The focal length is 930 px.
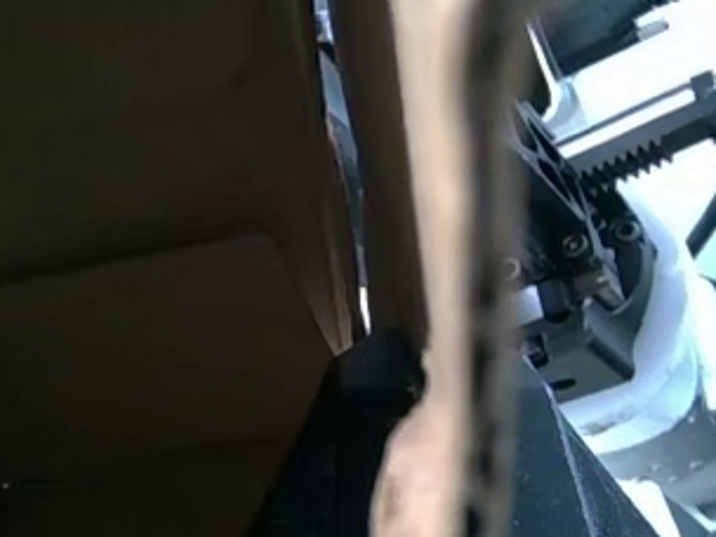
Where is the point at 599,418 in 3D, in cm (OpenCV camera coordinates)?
(6.1, 3.8, 23.8)

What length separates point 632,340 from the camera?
0.748ft

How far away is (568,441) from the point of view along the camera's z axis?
7.8cm

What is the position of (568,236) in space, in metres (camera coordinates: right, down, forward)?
(0.044, -0.007, 0.197)

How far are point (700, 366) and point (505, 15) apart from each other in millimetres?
213

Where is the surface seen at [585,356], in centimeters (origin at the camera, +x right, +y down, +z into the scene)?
(5.2, 2.0, 21.4)

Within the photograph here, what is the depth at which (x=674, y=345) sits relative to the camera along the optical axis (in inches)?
9.32

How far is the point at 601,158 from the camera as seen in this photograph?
0.20 meters

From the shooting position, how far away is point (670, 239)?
233 millimetres

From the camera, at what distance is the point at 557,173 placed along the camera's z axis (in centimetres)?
19.6

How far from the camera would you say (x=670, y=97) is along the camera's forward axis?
0.20 m

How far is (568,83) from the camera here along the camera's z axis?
20.9 cm

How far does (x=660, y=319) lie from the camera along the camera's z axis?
23.3 centimetres
